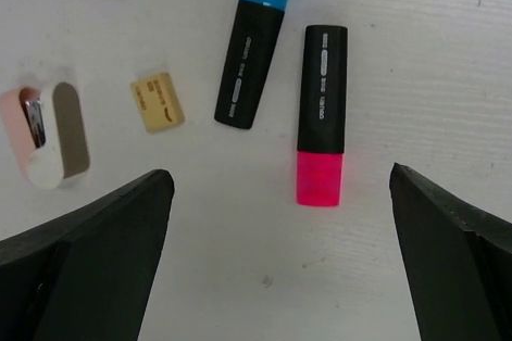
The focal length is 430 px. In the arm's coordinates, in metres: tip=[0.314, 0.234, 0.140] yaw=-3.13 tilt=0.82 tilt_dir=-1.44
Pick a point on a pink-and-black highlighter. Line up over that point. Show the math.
Pink-and-black highlighter: at (323, 80)
Where the gripper would land: (310, 143)
Offset right in the picture ≈ 0.007 m
Offset up in the picture ≈ 0.036 m
Picture right, in the arm's axes = (cos(yaw), sin(yaw)) = (cos(-3.13), sin(-3.13)) = (-1.000, -0.012)
Picture up, in the arm's axes = (-sin(yaw), cos(yaw)) = (0.012, -1.000)
Move = offset right × picture right + offset up × picture up = 0.007 × (-1.000, -0.012) + 0.036 × (0.012, -1.000) = (-0.007, -0.036) m
Target = tip + move = (0.314, 0.234) + (-0.007, -0.036) = (0.307, 0.198) m
Length of the move = √((-0.007)² + (-0.036)²) = 0.037 m
Already lined up (within 0.02 m)? 0.037 ≥ 0.02, so no
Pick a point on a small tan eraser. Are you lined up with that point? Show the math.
Small tan eraser: at (154, 91)
Where the gripper would land: (310, 143)
Offset right in the picture ≈ -0.094 m
Offset up in the picture ≈ 0.031 m
Picture right, in the arm's axes = (cos(yaw), sin(yaw)) = (cos(-3.13), sin(-3.13)) = (-1.000, -0.012)
Picture up, in the arm's axes = (-sin(yaw), cos(yaw)) = (0.012, -1.000)
Move = offset right × picture right + offset up × picture up = -0.094 × (-1.000, -0.012) + 0.031 × (0.012, -1.000) = (0.094, -0.030) m
Target = tip + move = (0.314, 0.234) + (0.094, -0.030) = (0.408, 0.204) m
Length of the move = √(0.094² + (-0.030)²) = 0.099 m
Lined up (within 0.02 m)? 0.099 ≥ 0.02, so no
